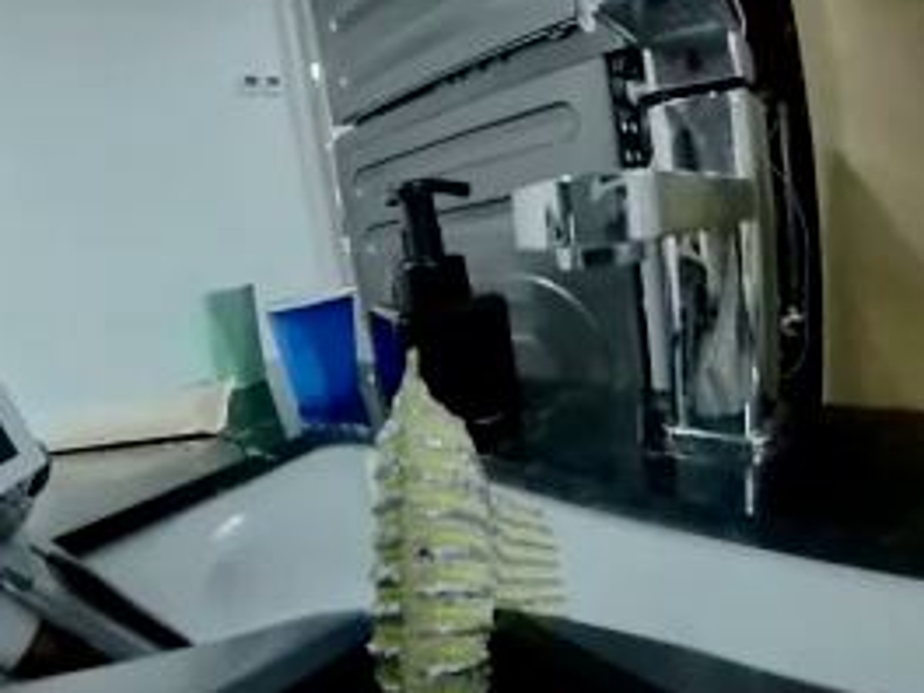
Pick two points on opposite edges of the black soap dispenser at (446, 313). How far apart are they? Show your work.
True span ~ 6.1 cm
Endpoints: (399, 320), (507, 305)
Apparent span = sqrt((507 - 399)**2 + (320 - 305)**2) = 109 px
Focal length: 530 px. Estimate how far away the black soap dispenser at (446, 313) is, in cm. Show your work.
Depth = focal length * true span / apparent span = 530 * 6.1 / 109 = 29.7 cm
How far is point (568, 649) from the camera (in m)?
0.078
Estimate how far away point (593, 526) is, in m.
0.217
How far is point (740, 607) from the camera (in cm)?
17.2
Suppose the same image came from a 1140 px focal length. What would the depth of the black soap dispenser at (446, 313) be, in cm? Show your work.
Depth = focal length * true span / apparent span = 1140 * 6.1 / 109 = 63.8 cm
